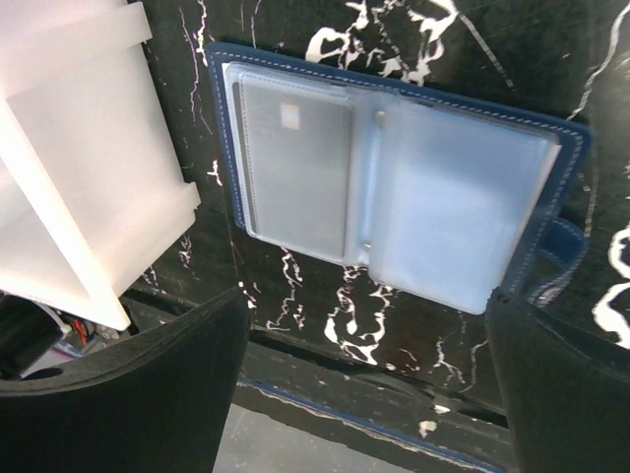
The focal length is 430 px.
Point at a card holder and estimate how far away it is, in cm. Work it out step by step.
Pixel: (390, 179)
Edge pixels: (224, 138), (545, 228)
Apparent span = sqrt((545 - 224)**2 + (228 - 138)**2) = 333 px
Physical span ~ 15.1 cm
Distance from the camera = focal length * physical span / apparent span = 430 * 15.1 / 333 = 19.5 cm
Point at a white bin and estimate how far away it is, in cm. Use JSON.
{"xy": [77, 202], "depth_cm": 18.4}
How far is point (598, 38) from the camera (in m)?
0.136
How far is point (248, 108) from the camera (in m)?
0.183
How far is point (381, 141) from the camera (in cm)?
17.7
